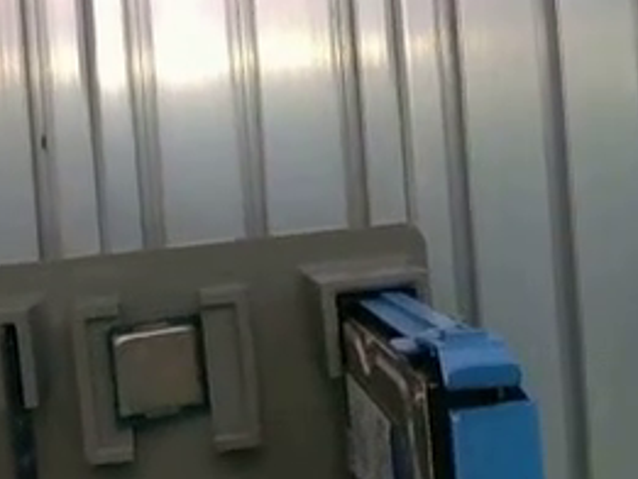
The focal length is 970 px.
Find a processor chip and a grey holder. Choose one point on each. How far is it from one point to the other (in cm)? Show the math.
Processor chip: pixel (157, 372), depth ≈ 35.6 cm
Grey holder: pixel (284, 279), depth ≈ 36.6 cm
Offset in the image plane ≈ 5.8 cm
Depth offset = 36.6 − 35.6 = 1.0 cm
Straight-line distance = √(offset in the image plane² + depth offset²) = √(5.8² + 1.0²) = 5.9 cm
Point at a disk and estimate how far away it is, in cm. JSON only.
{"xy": [392, 438], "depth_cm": 25.9}
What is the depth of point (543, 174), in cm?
38.1
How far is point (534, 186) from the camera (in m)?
0.380
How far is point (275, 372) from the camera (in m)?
0.366
